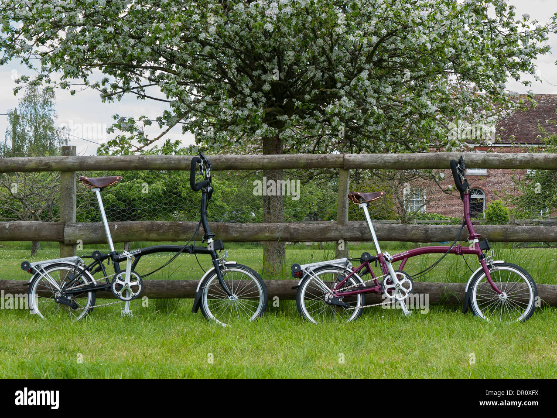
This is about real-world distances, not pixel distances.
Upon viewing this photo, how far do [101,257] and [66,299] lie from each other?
1.93ft

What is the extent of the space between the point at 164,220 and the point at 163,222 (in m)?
0.29

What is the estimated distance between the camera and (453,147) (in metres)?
8.80

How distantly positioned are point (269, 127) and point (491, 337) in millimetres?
5327

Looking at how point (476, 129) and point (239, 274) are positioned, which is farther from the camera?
point (476, 129)

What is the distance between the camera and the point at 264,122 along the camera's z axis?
9194 millimetres

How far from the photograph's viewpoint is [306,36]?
26.9 ft

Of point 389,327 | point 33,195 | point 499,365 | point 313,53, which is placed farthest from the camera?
point 33,195

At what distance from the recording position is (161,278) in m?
6.29

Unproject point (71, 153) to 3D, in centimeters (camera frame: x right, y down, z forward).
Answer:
(-260, -70, 582)

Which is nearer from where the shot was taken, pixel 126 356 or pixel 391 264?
pixel 126 356

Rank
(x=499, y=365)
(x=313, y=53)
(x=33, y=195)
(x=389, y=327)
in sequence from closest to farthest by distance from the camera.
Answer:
1. (x=499, y=365)
2. (x=389, y=327)
3. (x=313, y=53)
4. (x=33, y=195)

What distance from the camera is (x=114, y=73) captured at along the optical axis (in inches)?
355

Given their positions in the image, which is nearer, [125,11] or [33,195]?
[125,11]

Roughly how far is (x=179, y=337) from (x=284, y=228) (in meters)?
1.78

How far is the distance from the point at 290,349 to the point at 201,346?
2.64ft

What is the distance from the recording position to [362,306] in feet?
16.7

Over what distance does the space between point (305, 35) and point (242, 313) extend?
5.25 m

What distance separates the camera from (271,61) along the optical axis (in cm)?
869

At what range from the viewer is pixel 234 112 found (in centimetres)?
831

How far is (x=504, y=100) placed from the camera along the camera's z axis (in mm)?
8980

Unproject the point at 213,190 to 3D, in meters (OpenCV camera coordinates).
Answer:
(-0.74, -0.21, 5.29)

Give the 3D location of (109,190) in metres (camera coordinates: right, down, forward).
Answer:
(-2.22, -0.25, 6.11)
